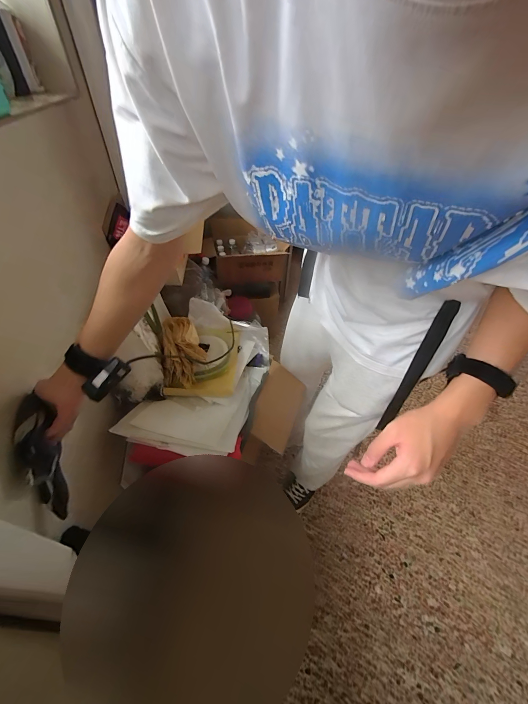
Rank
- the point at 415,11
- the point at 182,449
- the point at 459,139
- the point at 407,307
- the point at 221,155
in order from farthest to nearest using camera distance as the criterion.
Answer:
the point at 182,449
the point at 407,307
the point at 221,155
the point at 459,139
the point at 415,11

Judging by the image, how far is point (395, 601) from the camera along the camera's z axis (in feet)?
3.10

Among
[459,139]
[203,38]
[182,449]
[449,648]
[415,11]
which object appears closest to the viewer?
[415,11]

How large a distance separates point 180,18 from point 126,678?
128.1cm

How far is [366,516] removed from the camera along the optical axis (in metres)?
1.11

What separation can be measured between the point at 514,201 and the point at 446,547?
4.353ft

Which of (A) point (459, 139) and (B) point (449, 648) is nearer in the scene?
(A) point (459, 139)

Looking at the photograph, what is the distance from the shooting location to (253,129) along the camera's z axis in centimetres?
22.1

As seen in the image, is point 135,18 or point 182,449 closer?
point 135,18

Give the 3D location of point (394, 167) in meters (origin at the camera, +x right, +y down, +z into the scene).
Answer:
(0.089, -0.126, 0.189)

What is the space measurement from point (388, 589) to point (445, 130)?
128.6 cm

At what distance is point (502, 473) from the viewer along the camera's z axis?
1.24 m

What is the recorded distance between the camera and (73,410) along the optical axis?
48.3 cm

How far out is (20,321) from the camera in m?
0.66

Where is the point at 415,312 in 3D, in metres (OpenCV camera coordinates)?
(0.229, -0.059, 0.419)

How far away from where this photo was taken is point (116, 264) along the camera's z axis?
40.5 cm

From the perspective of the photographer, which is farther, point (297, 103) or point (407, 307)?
point (407, 307)

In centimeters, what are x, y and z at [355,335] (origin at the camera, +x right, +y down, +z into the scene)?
(16.5, -3.0, 49.9)

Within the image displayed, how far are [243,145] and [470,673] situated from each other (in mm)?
1452

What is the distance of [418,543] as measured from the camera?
1056mm

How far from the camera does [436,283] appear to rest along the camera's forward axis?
0.922 feet

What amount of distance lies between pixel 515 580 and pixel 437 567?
0.29m

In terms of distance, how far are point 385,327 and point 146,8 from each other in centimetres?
43.3
